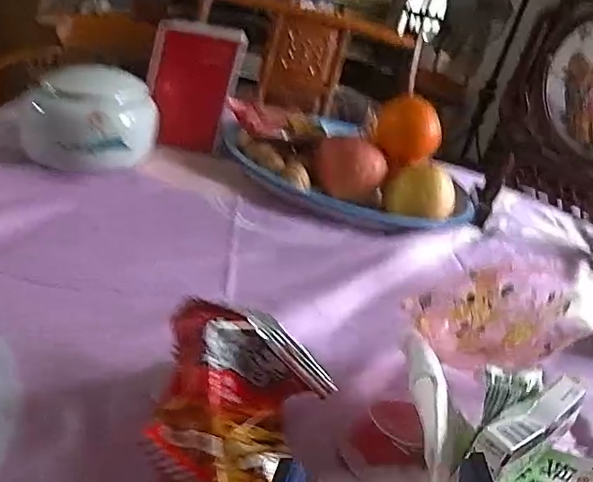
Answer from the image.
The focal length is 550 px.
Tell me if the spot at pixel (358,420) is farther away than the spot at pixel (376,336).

no

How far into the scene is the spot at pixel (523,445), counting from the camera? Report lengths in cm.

approximately 21.1 centimeters

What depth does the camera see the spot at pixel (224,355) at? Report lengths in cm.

approximately 23.6 centimeters

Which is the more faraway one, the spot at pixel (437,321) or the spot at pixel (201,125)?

the spot at pixel (201,125)

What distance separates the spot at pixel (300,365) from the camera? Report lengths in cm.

approximately 24.7 centimeters

